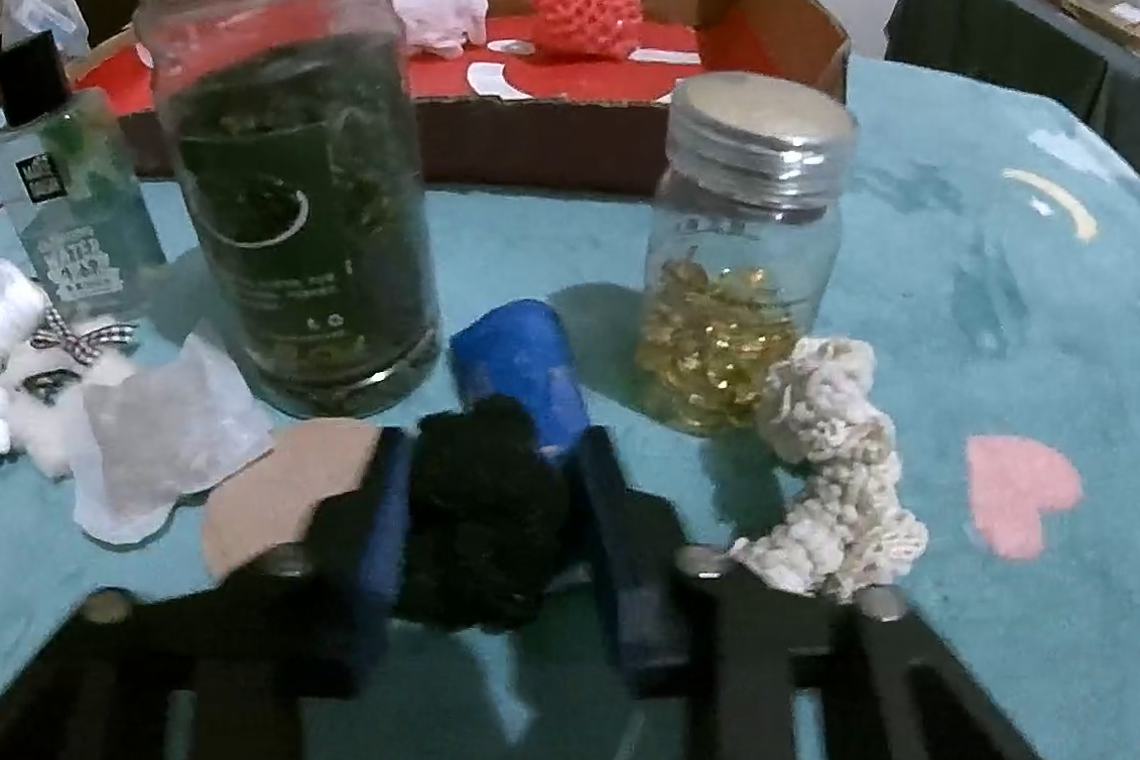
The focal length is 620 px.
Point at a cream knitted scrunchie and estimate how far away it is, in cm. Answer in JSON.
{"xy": [833, 468], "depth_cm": 10.1}
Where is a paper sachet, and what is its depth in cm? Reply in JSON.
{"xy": [167, 448], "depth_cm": 13.7}
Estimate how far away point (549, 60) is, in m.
0.353
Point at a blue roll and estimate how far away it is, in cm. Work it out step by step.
Position in the image: (525, 377)
Edges: (463, 402), (575, 371)
Span in the image = √((575 − 463)² + (402 − 371)²) = 116 px
Actual span ≈ 2.8 cm
Distance from the camera = focal length × actual span ÷ span in the image = 620 × 2.8 ÷ 116 = 15.0 cm
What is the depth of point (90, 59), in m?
0.266
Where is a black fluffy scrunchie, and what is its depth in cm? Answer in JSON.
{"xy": [485, 513], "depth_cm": 10.2}
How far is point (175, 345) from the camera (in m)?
0.181
